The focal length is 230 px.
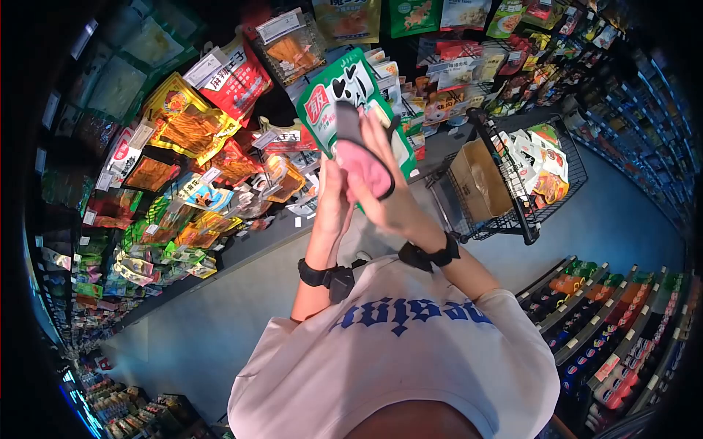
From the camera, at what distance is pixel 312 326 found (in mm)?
324

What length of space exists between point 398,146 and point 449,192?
51.18 inches

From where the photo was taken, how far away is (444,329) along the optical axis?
0.24 m

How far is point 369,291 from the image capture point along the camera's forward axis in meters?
0.40

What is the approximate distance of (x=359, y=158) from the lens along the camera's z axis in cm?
26.5

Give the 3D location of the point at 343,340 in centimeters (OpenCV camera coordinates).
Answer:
(-3.1, 14.9, 26.0)

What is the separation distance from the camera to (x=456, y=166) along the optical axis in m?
0.89

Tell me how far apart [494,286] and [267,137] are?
63.7 cm

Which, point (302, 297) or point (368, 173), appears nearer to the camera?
point (368, 173)

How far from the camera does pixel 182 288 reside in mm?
1556

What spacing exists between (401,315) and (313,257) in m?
0.15

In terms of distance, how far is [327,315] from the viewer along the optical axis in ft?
1.19

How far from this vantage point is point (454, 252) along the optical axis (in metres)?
0.35

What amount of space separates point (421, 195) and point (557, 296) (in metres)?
1.20

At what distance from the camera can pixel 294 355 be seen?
0.24 m

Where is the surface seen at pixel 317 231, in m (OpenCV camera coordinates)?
(-0.068, 0.009, 0.300)

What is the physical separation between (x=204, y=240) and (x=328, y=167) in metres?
1.22

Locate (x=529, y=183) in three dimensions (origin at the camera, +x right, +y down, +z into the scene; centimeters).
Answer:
(68.9, -17.4, 76.3)

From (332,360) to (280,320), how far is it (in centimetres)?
17.4
